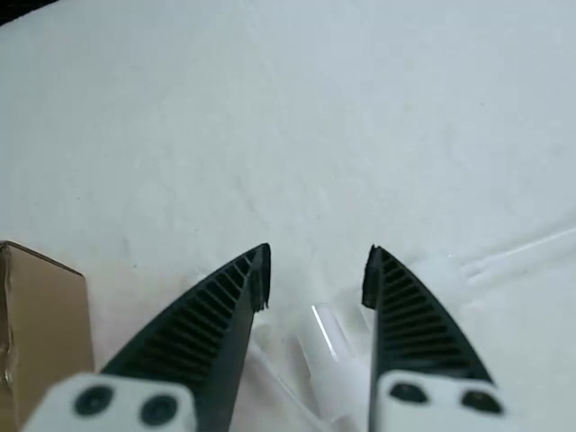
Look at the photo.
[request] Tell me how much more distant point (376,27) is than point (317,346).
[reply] 3.8 in
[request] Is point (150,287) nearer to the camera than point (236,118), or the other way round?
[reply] point (150,287)
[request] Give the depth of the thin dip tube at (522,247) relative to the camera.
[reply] 7.4 in
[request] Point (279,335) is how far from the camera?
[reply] 7.4 in
